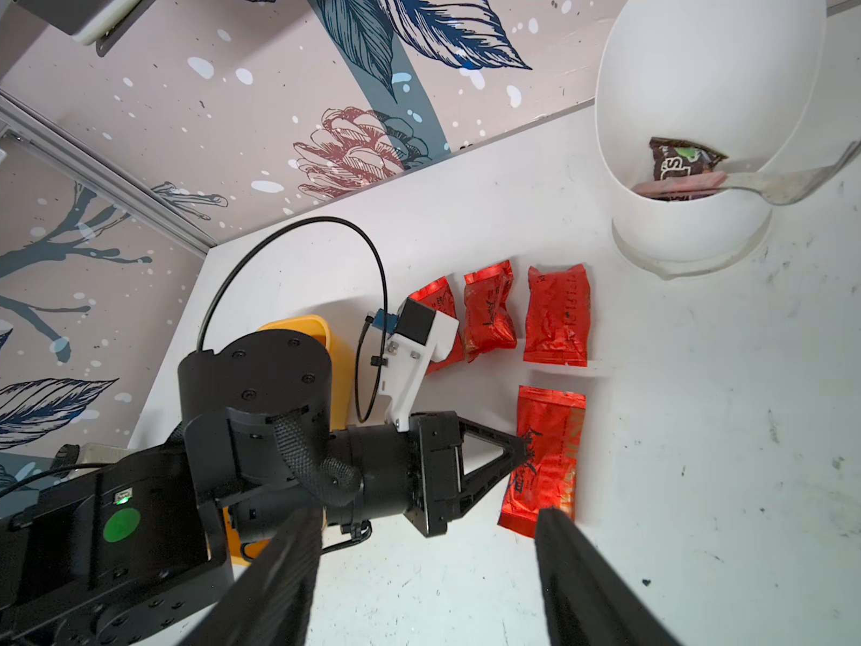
Which way in the onboard image, up or down, gets the tool pointing at the fork? Answer in a sentence.
To be aimed dead at the fork, I should move in my camera view up.
Tell me which way, left or right, the TCP should go for the fork. Answer in a sentence.
Horizontally, the fork is offset from the gripper to the right.
How far does the arm still need to advance before the fingertips are even with the fork? Answer in a sentence.
Only counting the approach direction, the fork is forward of the fingertip plane by 13.9 cm.
